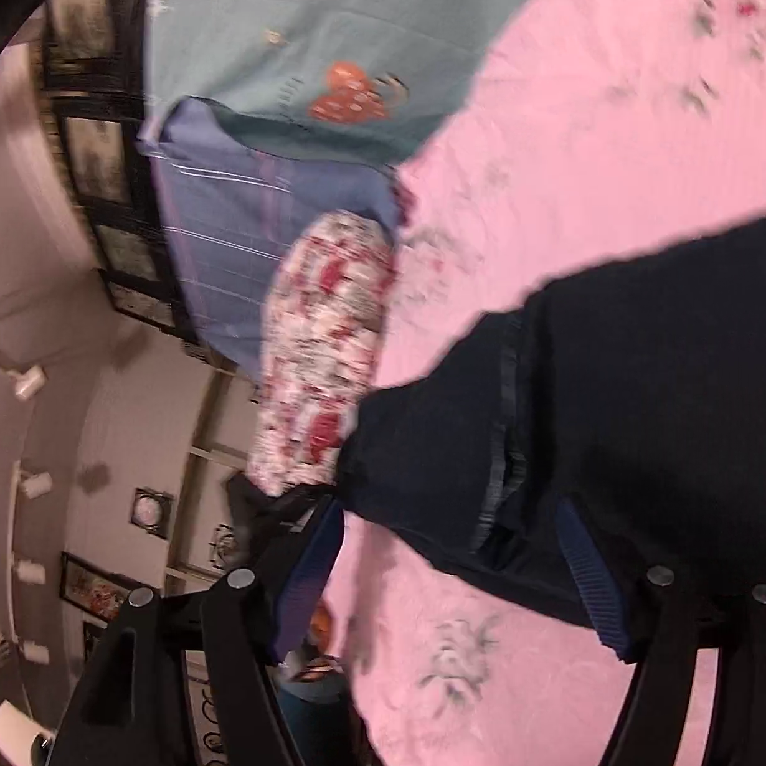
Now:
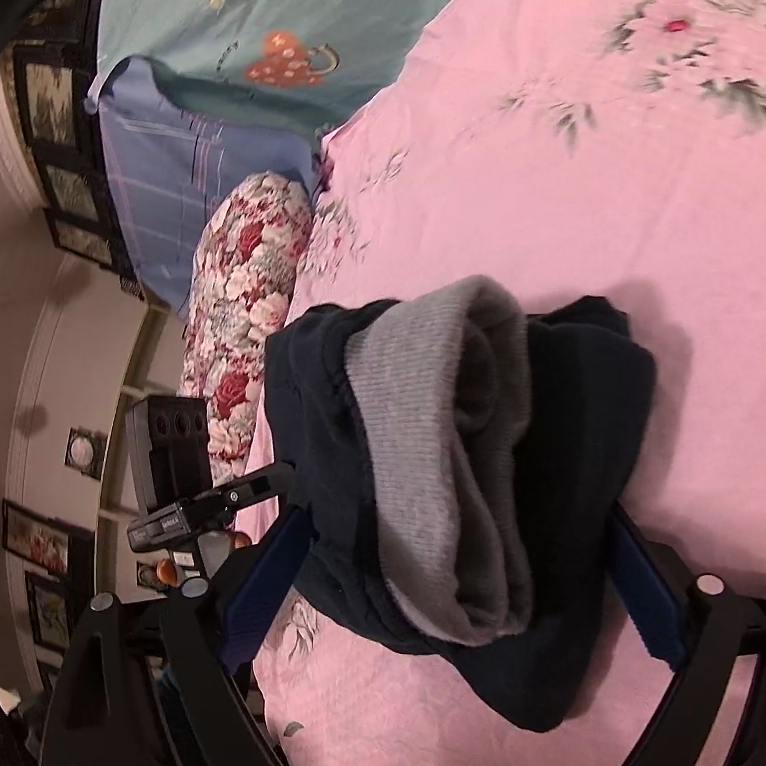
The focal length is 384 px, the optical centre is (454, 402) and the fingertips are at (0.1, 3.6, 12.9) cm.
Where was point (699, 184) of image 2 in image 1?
out of view
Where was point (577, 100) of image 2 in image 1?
[691, 79]
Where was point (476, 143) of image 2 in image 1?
[595, 134]
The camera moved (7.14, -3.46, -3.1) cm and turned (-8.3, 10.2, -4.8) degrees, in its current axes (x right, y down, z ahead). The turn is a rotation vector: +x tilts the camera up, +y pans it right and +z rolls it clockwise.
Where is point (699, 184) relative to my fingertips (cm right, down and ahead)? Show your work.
In image 1: out of view, so can't triangulate
Depth: about 11.0 cm
Right of the camera: about 9.7 cm
Down from the camera: about -8.6 cm
From the fingertips = (right, down, depth) - fingertips = (9.7, -8.6, 11.0) - (0.1, 3.6, 12.9) = (9.6, -12.2, -1.9) cm
Between the fingers? no
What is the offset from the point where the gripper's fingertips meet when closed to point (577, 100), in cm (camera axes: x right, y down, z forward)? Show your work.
In image 1: (691, 79)
Lens distortion: too large to triangulate
Depth: about 17.0 cm
Right of the camera: about 7.5 cm
Down from the camera: about -18.3 cm
From the fingertips = (right, down, depth) - fingertips = (7.5, -18.3, 17.0) - (0.1, 3.6, 12.9) = (7.4, -21.9, 4.1) cm
Between the fingers? no
